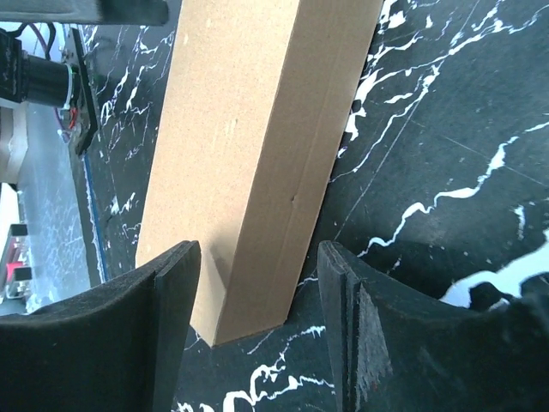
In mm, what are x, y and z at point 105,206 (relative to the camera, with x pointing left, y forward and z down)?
(207, 408, -3)

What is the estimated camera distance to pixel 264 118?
134mm

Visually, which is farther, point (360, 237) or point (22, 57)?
point (22, 57)

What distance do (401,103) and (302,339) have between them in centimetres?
13.1

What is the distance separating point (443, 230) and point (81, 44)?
55.3 cm

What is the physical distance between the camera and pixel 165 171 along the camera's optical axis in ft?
0.620

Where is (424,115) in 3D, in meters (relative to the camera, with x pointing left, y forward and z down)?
(-0.063, 0.142, -0.040)

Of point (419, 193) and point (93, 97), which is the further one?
point (93, 97)

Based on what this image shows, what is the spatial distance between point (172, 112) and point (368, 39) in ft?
0.352

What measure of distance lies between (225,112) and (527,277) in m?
0.134

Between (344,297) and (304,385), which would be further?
(304,385)

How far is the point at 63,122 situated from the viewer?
532mm

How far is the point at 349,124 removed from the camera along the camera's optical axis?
16.7 centimetres

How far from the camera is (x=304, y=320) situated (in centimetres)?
18.5

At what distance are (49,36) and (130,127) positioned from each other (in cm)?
40.7

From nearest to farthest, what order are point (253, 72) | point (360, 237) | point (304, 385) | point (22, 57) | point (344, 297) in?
point (344, 297)
point (253, 72)
point (360, 237)
point (304, 385)
point (22, 57)

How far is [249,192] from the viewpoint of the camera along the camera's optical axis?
140 mm

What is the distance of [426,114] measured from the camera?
0.141m

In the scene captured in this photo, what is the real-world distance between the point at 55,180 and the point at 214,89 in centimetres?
55.2

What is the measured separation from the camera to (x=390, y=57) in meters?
0.153

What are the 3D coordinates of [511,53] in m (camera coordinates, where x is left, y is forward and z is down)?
(-0.085, 0.121, -0.056)

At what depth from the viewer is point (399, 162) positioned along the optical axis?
0.149 meters

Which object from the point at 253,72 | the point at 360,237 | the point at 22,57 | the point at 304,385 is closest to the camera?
the point at 253,72
